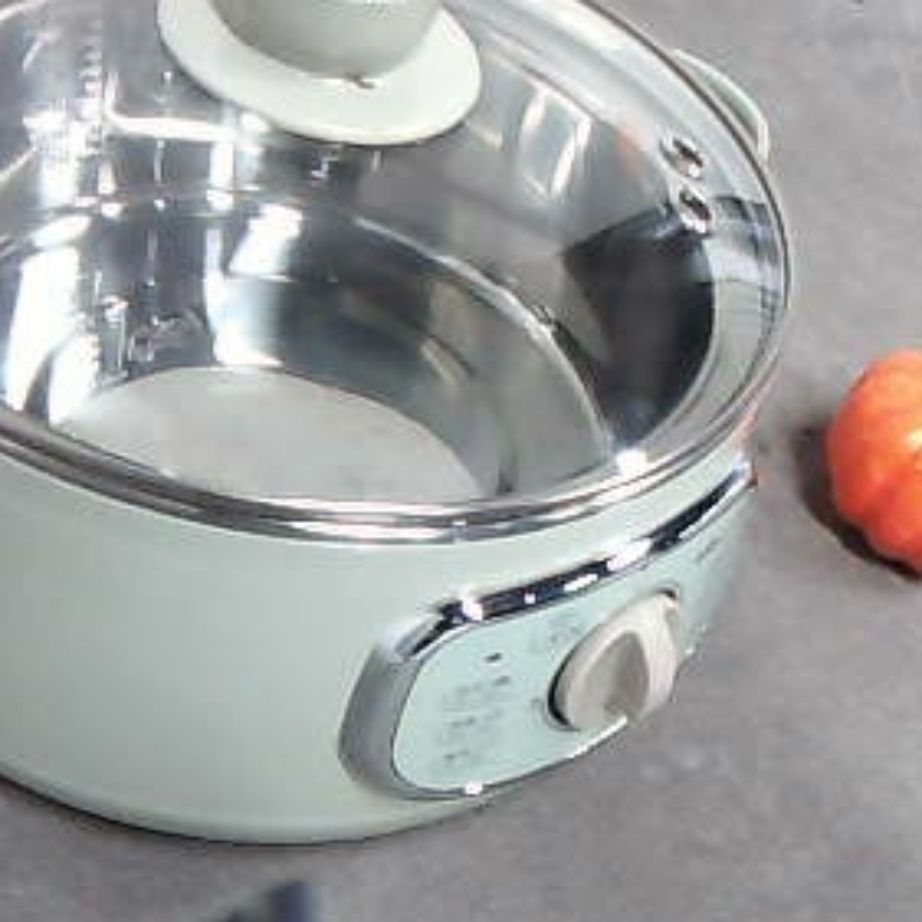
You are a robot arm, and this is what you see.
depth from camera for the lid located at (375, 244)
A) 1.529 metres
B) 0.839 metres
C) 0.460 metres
C
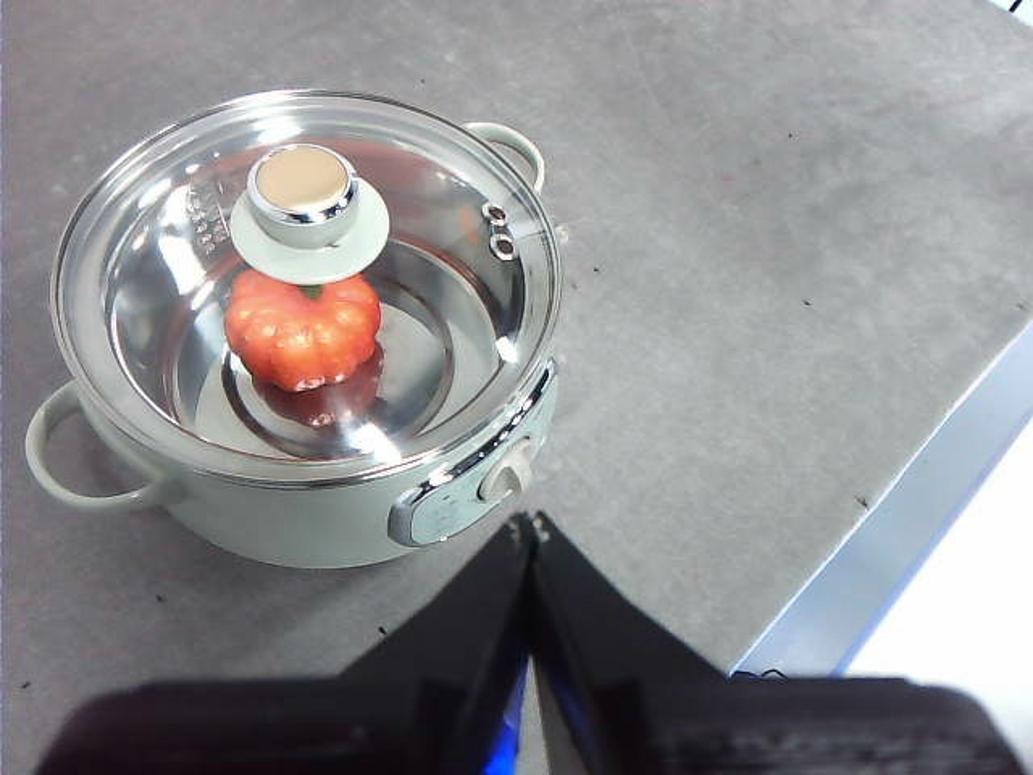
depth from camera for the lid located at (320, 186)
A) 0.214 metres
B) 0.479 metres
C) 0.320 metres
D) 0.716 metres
C
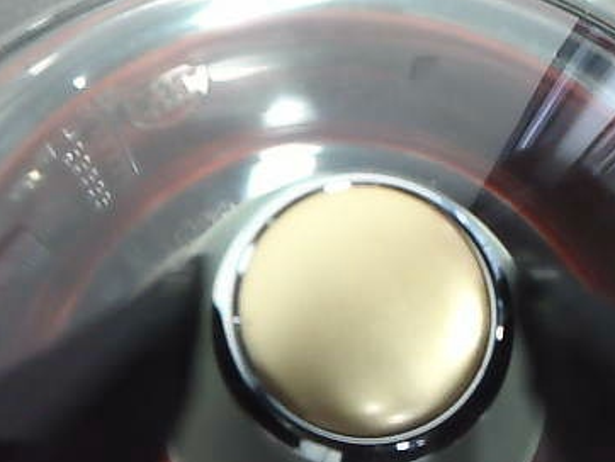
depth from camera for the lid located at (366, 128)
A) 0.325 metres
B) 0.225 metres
B
